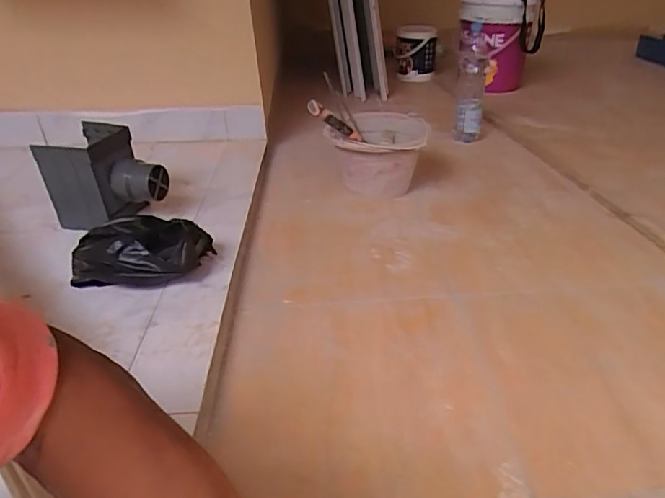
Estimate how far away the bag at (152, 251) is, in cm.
88.8
